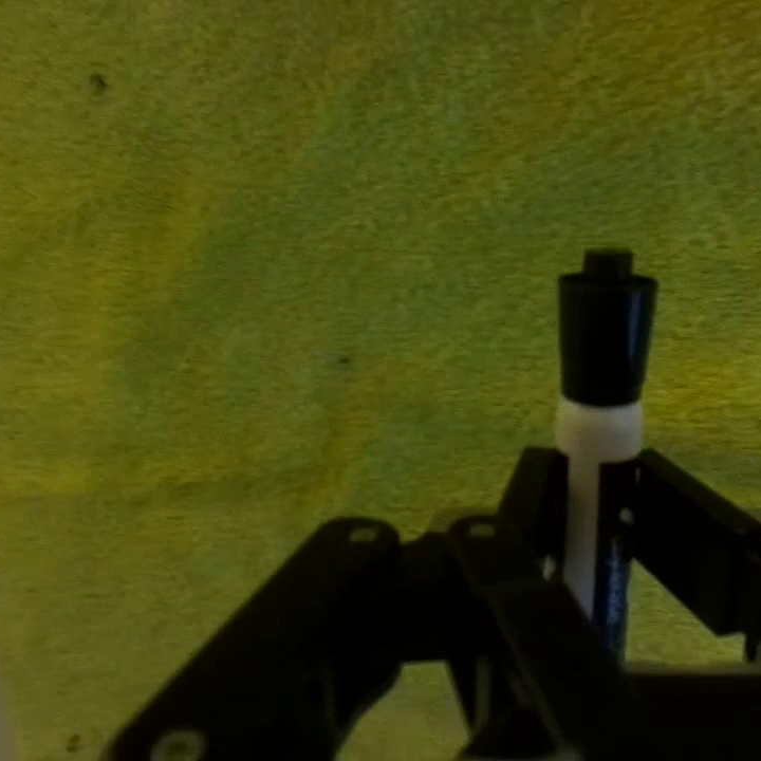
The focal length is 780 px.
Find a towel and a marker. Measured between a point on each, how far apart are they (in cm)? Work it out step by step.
Towel: pixel (264, 199), depth ≈ 23.2 cm
Marker: pixel (608, 297), depth ≈ 14.1 cm
Offset in the image plane ≈ 9.3 cm
Depth offset = 23.2 − 14.1 = 9.1 cm
Distance = √(offset in the image plane² + depth offset²) = √(9.3² + 9.1²) = 13.0 cm
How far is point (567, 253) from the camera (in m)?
0.215
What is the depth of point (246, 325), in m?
0.248
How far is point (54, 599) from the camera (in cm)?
31.1
